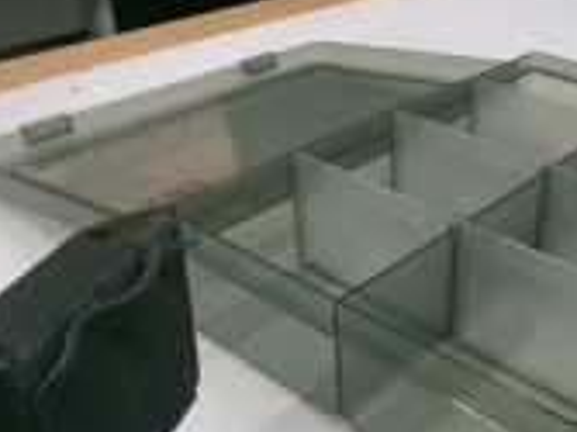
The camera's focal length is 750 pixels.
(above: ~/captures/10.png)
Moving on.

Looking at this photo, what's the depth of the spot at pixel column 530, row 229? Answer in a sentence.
The depth is 9.0 inches.

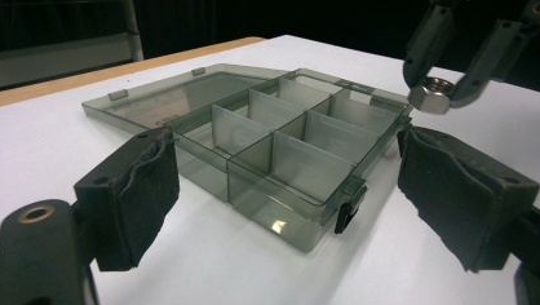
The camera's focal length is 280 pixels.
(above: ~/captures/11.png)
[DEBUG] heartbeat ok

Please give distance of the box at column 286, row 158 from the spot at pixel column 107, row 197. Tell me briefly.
Around 6.0 inches.

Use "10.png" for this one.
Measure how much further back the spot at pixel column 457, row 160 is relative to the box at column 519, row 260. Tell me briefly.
2.7 inches, approximately.

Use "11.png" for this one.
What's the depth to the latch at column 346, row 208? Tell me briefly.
About 6.6 inches from the camera.

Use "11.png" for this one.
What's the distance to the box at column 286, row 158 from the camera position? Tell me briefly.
Somewhere near 8.2 inches.

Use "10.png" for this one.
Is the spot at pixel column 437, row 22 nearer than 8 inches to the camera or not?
No.

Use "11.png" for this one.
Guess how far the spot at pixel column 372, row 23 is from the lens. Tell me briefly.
About 29.4 inches.

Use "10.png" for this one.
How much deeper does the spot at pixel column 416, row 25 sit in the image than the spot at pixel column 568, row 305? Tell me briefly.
13.0 inches.

